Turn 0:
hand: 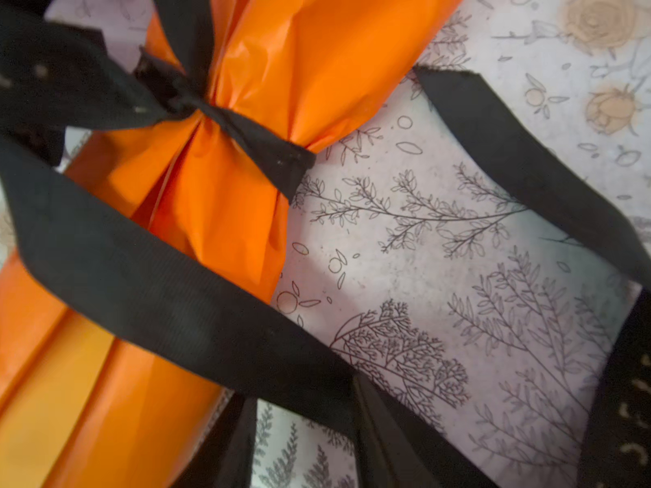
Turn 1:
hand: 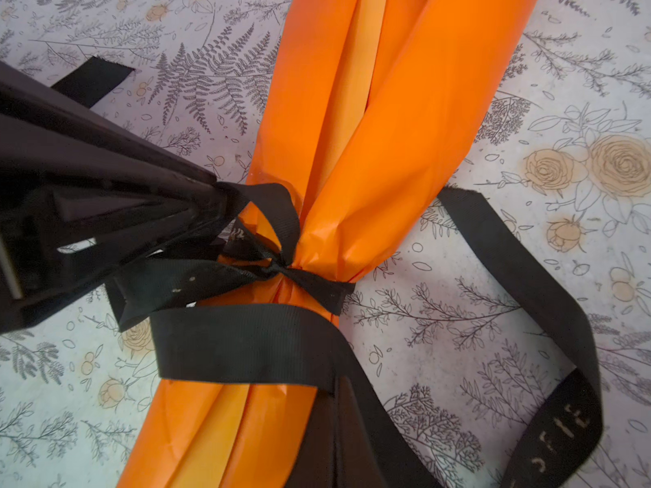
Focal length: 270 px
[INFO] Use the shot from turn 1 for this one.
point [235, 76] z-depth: 226 mm.
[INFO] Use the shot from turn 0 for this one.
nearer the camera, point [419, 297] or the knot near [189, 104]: The knot near [189, 104].
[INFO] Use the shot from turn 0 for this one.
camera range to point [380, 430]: 71 mm.
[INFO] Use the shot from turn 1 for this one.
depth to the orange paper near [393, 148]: 124 mm.
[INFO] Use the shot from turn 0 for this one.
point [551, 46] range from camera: 127 mm.
